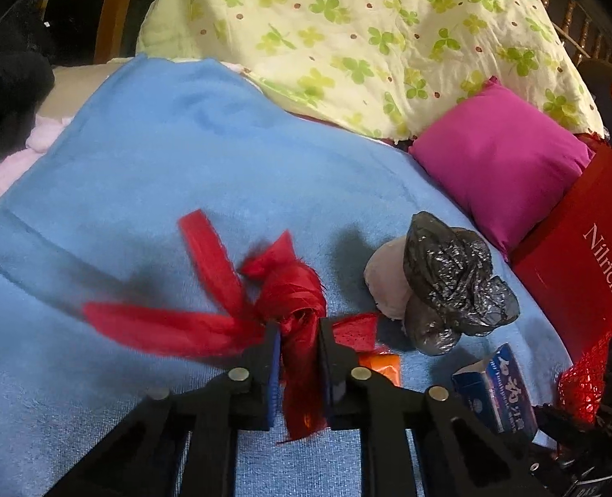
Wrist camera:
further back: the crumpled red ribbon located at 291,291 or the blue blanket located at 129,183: the blue blanket
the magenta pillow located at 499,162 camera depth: 35.2cm
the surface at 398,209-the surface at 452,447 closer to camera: the surface at 452,447
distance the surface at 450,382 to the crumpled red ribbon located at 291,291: 14.9cm
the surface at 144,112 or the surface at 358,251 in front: the surface at 358,251
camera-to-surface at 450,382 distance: 15.7cm
